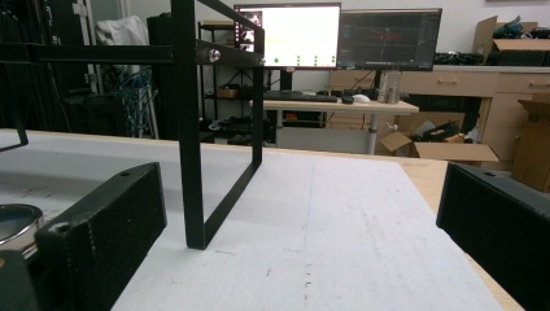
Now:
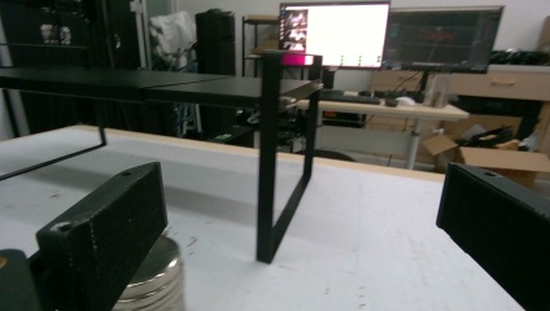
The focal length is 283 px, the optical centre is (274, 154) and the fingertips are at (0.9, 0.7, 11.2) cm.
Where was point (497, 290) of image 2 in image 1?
[452, 254]
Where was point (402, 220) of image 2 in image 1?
[355, 197]
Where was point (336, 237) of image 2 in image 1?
[283, 217]
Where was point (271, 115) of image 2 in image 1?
[188, 68]
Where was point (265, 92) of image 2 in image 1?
[177, 36]
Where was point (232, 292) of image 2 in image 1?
[152, 284]
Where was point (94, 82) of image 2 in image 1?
out of view
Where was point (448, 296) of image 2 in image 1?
[402, 264]
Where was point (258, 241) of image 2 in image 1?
[186, 227]
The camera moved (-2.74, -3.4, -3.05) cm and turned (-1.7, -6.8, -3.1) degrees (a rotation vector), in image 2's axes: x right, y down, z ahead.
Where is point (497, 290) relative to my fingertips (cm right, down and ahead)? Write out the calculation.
Same point in image 1: (452, 254)
Lens distortion: small
Without the rotation = (452, 254) rotated by (1.7, 6.8, 3.1) degrees = (494, 264)
Disparity in y = 264 - 290 = -26 px
Pixels from centre = 264 - 154 = 110 px
Depth = (focal length × move down - pixels from centre × move ahead) / disparity = (283 × (-3.4) - 110 × (-3.05)) / (-26) = (-962.2 - (-335.5)) / (-26) = -626.7 / (-26) = 24.1 cm
Right of the camera ≈ 19.2 cm
Down from the camera ≈ 11.8 cm
From the fingertips = (right, down, depth) - fingertips = (19.2, 11.8, 24.1) - (0.9, 0.7, 11.2) = (18.3, 11.1, 12.9) cm
Between the fingers? no
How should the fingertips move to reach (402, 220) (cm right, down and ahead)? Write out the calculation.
Same point in image 1: (355, 197)
Lens distortion: small
Without the rotation = (355, 197) rotated by (1.7, 6.8, 3.1) degrees = (390, 195)
Disparity in y = 195 - 220 = -25 px
Pixels from centre = 195 - 154 = 41 px
Depth = (focal length × move down - pixels from centre × move ahead) / disparity = (283 × (-3.4) - 41 × (-3.05)) / (-25) = (-962.2 - (-125.05)) / (-25) = -837.15 / (-25) = 33.5 cm
Right of the camera ≈ 15.3 cm
Down from the camera ≈ 7.9 cm
From the fingertips = (right, down, depth) - fingertips = (15.3, 7.9, 33.5) - (0.9, 0.7, 11.2) = (14.4, 7.2, 22.3) cm
Between the fingers? no
